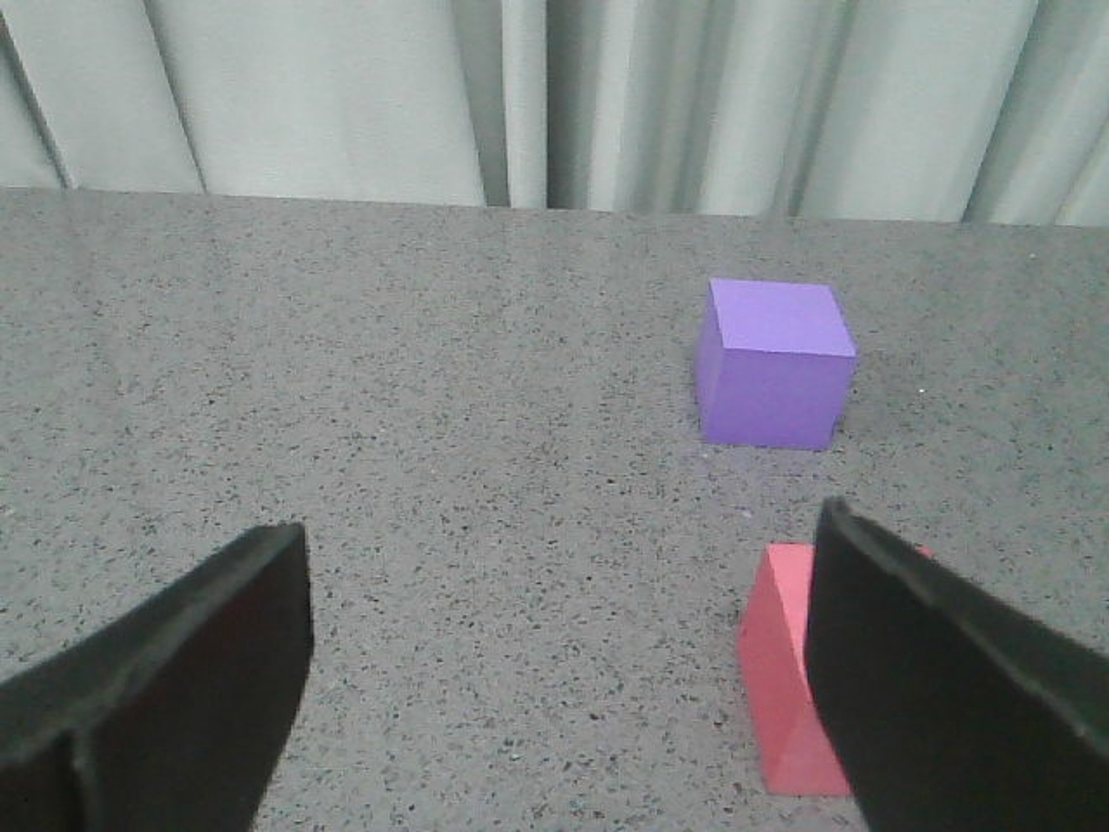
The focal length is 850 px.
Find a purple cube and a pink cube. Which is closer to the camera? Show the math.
Purple cube: pixel (775, 363), depth: about 39.0 cm
Pink cube: pixel (784, 666), depth: about 27.3 cm
Comparison: 27.3 < 39.0
Closer: pink cube
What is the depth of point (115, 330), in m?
0.47
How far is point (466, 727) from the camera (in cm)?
30.1
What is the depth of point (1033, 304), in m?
0.54
